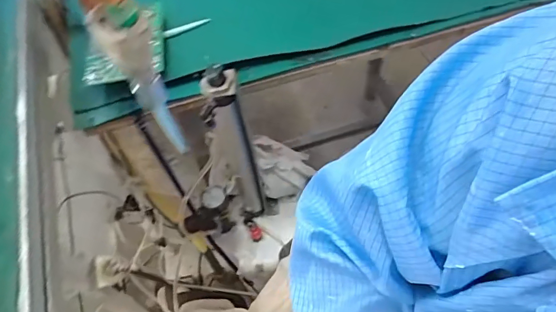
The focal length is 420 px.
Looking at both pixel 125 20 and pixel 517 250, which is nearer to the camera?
pixel 517 250

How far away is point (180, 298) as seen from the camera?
3.002 ft

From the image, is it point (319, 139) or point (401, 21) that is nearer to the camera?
point (401, 21)

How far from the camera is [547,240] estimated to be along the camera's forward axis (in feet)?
0.554

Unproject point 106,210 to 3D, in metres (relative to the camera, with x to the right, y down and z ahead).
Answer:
(-0.513, 0.162, 1.244)

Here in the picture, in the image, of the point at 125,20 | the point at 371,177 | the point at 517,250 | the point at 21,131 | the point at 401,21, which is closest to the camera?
the point at 517,250

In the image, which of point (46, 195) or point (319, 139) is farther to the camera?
point (319, 139)

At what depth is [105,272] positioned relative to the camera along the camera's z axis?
22.49 inches

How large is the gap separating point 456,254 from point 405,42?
1.313ft

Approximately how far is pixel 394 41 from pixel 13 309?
0.515 meters

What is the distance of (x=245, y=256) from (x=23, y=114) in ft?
1.287

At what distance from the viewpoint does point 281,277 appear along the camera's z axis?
0.600 m

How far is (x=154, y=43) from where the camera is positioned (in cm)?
54.4

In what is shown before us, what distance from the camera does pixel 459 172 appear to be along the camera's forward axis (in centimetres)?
21.6

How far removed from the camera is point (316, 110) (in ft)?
4.738

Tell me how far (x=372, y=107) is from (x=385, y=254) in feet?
4.135

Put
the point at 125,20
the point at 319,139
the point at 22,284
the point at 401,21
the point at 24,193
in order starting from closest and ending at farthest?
the point at 125,20
the point at 22,284
the point at 24,193
the point at 401,21
the point at 319,139

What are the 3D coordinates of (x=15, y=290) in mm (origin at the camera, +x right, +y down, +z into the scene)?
(-229, 117, 361)

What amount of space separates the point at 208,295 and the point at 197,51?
559mm

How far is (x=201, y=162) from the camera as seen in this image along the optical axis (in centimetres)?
80.9

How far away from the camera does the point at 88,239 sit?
3.953 ft

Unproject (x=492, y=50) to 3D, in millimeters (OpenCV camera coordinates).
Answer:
(131, -64, 254)

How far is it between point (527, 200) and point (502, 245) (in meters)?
0.039
